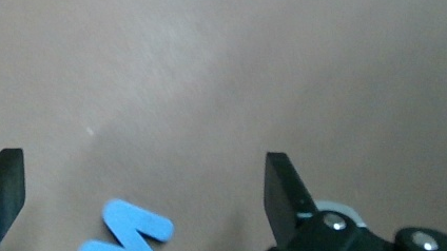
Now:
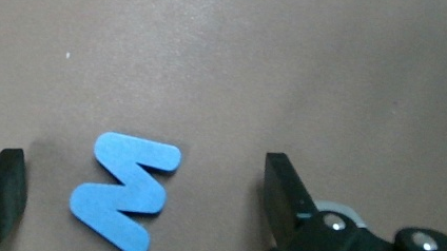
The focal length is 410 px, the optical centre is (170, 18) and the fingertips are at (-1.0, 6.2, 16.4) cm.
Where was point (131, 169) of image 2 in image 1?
[131, 234]
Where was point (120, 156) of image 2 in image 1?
[123, 221]
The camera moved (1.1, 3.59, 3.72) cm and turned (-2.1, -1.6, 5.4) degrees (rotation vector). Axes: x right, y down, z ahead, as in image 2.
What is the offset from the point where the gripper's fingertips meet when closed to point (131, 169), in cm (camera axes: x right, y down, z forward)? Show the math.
Same point in image 1: (131, 234)
Lens distortion: small
With the camera's turn undone = (131, 234) rotated by (2.1, 1.6, -5.4) degrees = (162, 217)
Parallax in y = 217 - 169 = 48 px
Pixels from centre = 217 - 18 = 199 px
Depth = (focal length * move down - pixels from centre * move ahead) / parallax = (410 * 3.59 - 199 * 3.72) / 48 = (1471.9 - 740.28) / 48 = 731.62 / 48 = 15.2 cm
Right of the camera = (x - centre x) * depth / focal length = (131 - 170) * 15.2 / 410 = -1.4 cm
Down from the camera = (y - centre y) * depth / focal length = (169 - 18) * 15.2 / 410 = 5.6 cm
From the fingertips = (right, down, depth) - fingertips = (-1.4, 5.6, 15.2) - (-1.0, 6.2, 16.4) = (-0.4, -0.6, -1.2) cm
Between the fingers? yes
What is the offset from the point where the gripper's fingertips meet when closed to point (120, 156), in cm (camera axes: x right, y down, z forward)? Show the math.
Same point in image 1: (123, 221)
Lens distortion: small
With the camera's turn undone = (123, 221) rotated by (2.1, 1.6, -5.4) degrees = (153, 205)
Parallax in y = 205 - 156 = 49 px
Pixels from centre = 205 - 18 = 187 px
Depth = (focal length * move down - pixels from centre * move ahead) / parallax = (410 * 3.59 - 187 * 3.72) / 49 = (1471.9 - 695.64) / 49 = 776.26 / 49 = 15.8 cm
Right of the camera = (x - centre x) * depth / focal length = (120 - 170) * 15.8 / 410 = -1.9 cm
Down from the camera = (y - centre y) * depth / focal length = (156 - 18) * 15.8 / 410 = 5.3 cm
From the fingertips = (right, down, depth) - fingertips = (-1.9, 5.3, 15.8) - (-1.0, 6.2, 16.4) = (-0.9, -0.9, -0.6) cm
Between the fingers? yes
